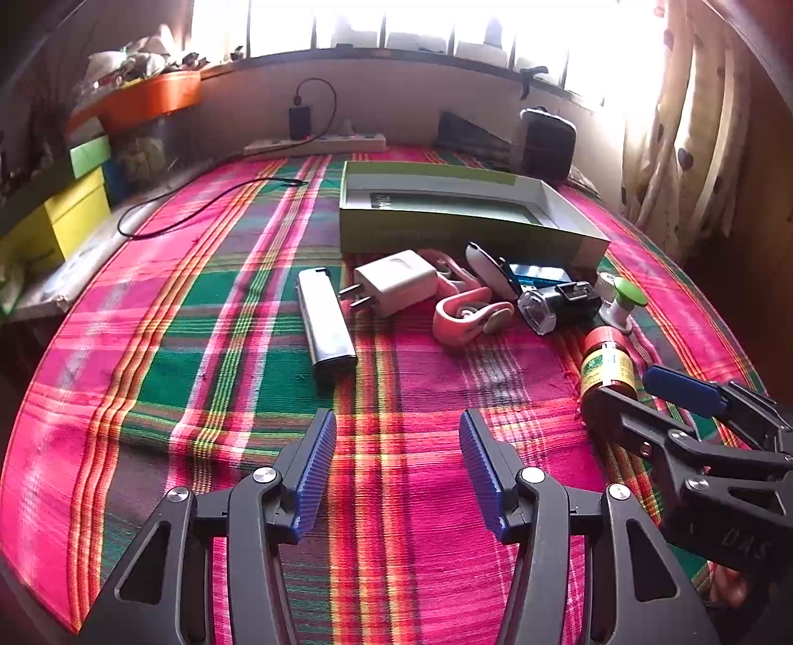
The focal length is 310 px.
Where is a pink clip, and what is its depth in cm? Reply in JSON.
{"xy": [464, 316], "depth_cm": 16.0}
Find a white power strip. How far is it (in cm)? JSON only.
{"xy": [328, 144], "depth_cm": 44.9}
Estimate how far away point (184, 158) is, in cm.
43.9
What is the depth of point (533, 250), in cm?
22.9
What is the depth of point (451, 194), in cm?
32.3
